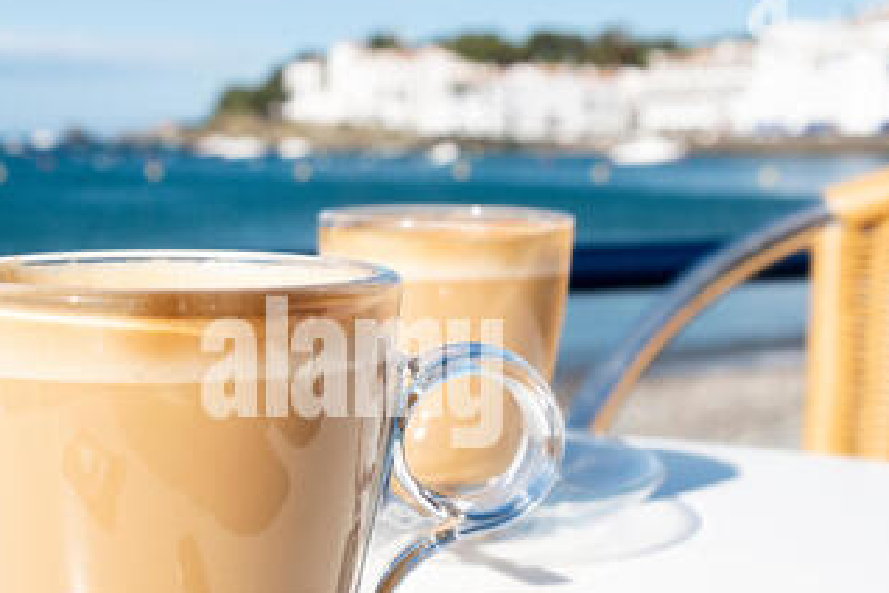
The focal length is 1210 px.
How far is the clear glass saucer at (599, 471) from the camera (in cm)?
78.6
